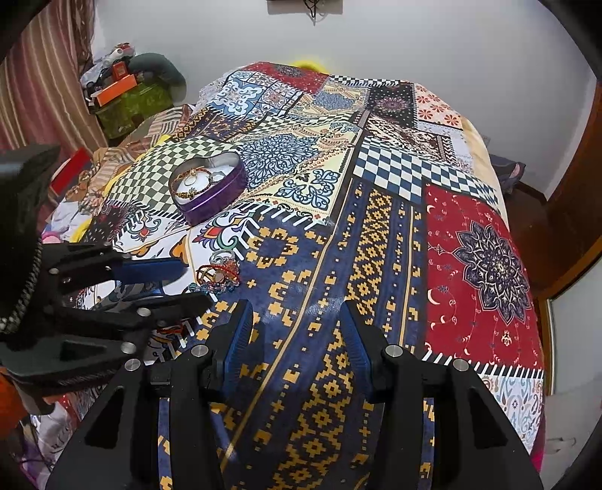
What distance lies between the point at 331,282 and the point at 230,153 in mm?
213

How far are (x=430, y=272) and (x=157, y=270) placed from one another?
21.5cm

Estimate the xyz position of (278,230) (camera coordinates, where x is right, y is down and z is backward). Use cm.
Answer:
(-1.2, -1.6, -19.3)

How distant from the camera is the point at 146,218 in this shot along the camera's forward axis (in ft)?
0.87

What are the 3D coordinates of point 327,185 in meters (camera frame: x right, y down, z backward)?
(0.033, -0.061, -0.217)

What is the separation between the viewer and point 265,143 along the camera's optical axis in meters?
0.31

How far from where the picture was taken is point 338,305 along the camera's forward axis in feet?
0.47

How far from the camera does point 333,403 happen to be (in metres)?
0.10

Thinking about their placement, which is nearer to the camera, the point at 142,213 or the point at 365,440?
the point at 365,440

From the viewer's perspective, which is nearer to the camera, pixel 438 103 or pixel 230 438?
pixel 230 438

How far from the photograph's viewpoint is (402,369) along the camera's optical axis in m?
0.06

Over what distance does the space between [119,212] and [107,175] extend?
0.57 metres

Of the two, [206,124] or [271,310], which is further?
[206,124]

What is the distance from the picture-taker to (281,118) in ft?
1.54

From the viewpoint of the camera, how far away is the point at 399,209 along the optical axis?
217 mm

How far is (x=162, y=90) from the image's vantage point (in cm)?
118.0

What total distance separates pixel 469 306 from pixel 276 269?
0.16 metres
